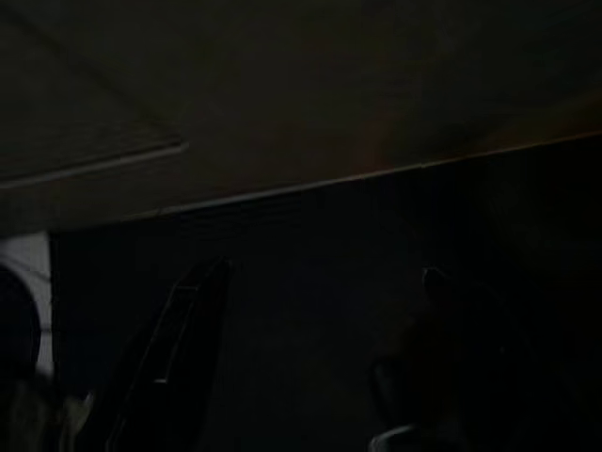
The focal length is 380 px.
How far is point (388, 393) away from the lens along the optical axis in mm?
651

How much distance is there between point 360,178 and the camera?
28.02 inches

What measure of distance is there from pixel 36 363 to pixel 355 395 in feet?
2.176

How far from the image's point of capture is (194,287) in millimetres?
83

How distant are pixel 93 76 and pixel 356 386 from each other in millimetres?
604

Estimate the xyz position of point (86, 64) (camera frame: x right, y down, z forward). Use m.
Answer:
(-0.146, -0.107, 0.255)

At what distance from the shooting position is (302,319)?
70.1 cm

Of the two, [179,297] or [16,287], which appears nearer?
[179,297]

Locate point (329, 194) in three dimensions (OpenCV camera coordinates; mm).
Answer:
(48, -56, 720)

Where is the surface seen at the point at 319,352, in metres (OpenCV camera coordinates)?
(0.027, 0.230, 0.687)

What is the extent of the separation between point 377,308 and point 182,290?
634 mm

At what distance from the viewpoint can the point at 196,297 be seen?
0.265ft

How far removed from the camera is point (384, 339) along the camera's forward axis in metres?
0.669

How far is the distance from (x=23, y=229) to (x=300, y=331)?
1.916 ft

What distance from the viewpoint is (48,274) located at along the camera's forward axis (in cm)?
83.5

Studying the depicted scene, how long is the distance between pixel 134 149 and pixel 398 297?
1.591 ft

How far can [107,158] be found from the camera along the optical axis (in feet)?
1.450

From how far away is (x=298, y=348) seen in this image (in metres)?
0.695

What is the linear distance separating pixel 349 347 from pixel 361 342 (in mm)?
23
